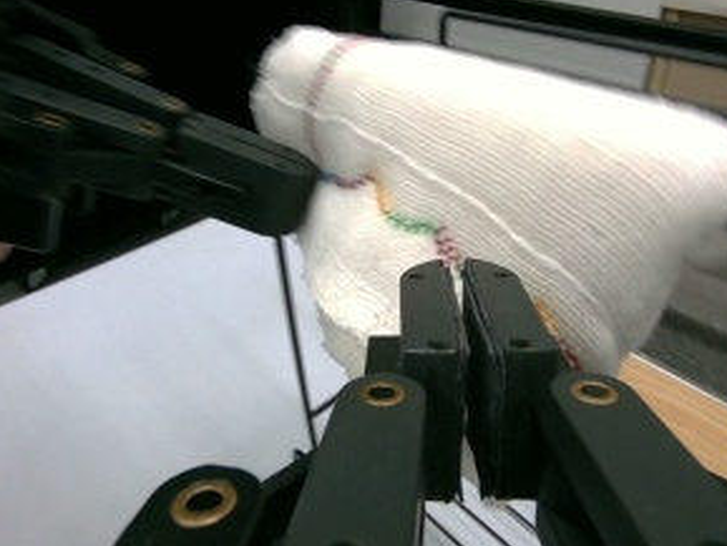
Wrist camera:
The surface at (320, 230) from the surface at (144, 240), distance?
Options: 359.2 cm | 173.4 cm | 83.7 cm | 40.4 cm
173.4 cm
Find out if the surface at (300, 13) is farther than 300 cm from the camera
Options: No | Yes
No
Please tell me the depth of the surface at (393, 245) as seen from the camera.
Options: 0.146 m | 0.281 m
0.146 m
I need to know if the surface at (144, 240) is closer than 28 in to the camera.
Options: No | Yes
No
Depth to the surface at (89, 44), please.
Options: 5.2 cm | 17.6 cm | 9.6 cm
17.6 cm
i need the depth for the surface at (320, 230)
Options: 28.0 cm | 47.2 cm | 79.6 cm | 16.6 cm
16.6 cm
